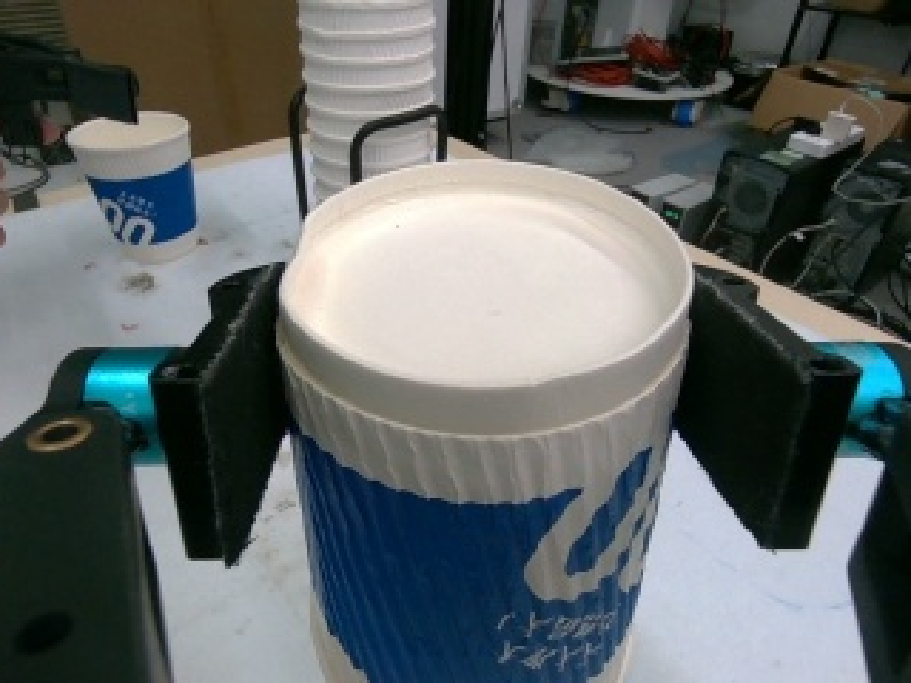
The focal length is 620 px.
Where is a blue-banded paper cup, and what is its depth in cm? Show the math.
Location: (488, 280)
Opposite edges: (294, 422), (670, 422)
Span in the image = 670 - 294 = 376 px
Physical span ~ 5.4 cm
Distance from the camera = focal length * physical span / span in the image = 620 * 5.4 / 376 = 8.9 cm
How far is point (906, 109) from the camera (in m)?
1.95
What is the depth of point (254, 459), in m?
0.09
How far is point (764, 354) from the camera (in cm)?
8.1
